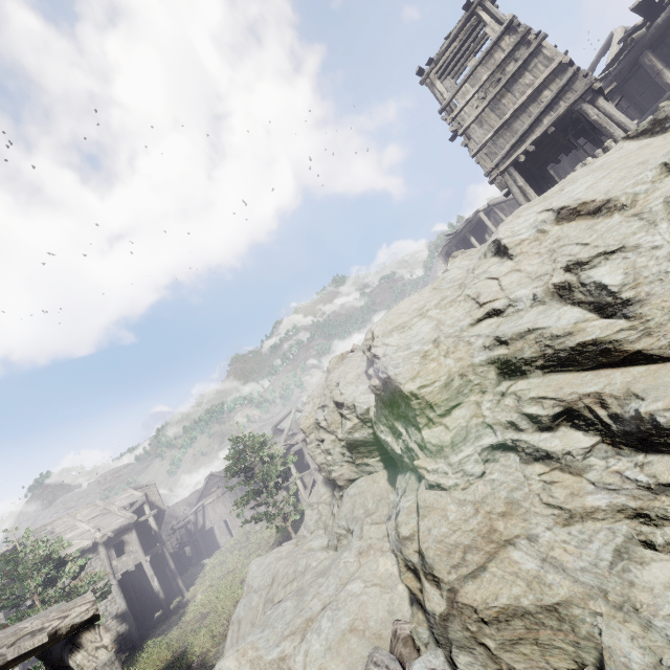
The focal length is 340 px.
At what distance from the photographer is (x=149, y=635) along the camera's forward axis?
22719 mm

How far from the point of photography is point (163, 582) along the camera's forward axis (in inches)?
1134

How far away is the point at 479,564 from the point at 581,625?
1125mm

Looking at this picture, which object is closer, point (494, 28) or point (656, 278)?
point (656, 278)

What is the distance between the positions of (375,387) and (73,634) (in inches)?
252

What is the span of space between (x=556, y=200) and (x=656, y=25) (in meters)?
14.1

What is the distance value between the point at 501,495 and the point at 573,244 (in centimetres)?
379

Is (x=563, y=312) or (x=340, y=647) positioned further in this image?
(x=340, y=647)

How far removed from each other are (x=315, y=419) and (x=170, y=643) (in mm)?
16604

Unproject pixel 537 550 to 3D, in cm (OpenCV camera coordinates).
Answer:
(257, 273, 425)

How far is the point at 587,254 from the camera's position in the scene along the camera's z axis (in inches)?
180

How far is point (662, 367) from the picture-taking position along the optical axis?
4.01 metres

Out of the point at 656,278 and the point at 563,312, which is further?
the point at 563,312

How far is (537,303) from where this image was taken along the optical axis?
5.18 meters

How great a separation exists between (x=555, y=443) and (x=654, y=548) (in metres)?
1.34

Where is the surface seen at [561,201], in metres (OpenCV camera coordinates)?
(3.87, -2.28, 5.73)

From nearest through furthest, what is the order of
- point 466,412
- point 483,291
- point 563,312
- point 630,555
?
point 630,555 < point 563,312 < point 466,412 < point 483,291

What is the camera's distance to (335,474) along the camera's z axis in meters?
11.5

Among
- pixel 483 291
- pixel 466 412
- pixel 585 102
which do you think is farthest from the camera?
pixel 585 102

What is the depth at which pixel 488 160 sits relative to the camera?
12.8 metres

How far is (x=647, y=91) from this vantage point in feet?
50.2

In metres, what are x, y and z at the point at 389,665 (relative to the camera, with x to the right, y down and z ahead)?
(0.87, 5.25, 5.32)

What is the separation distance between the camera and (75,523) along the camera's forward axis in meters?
25.8
